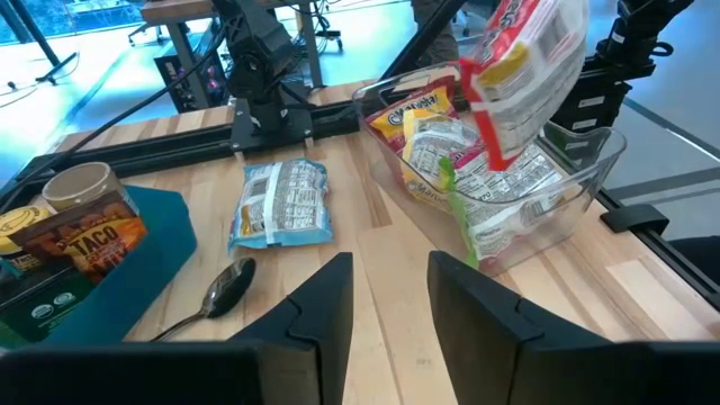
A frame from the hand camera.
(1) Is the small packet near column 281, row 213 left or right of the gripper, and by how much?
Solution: Left by 9.8 centimeters.
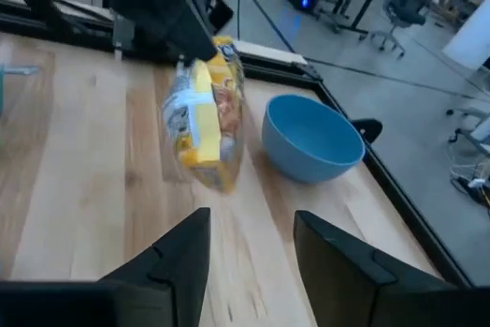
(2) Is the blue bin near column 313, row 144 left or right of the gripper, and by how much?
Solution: Right by 13.1 centimeters.
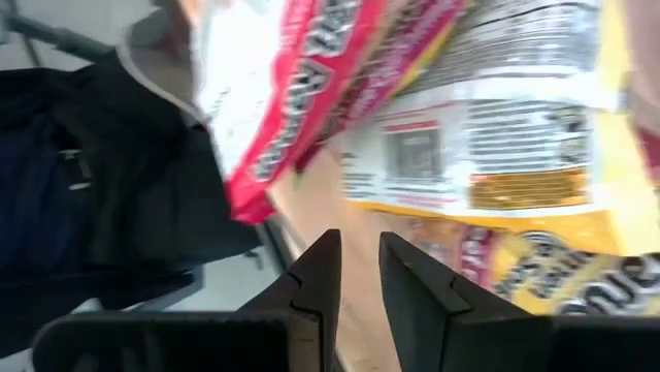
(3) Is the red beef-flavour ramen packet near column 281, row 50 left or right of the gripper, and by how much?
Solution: Left by 2.4 centimeters.
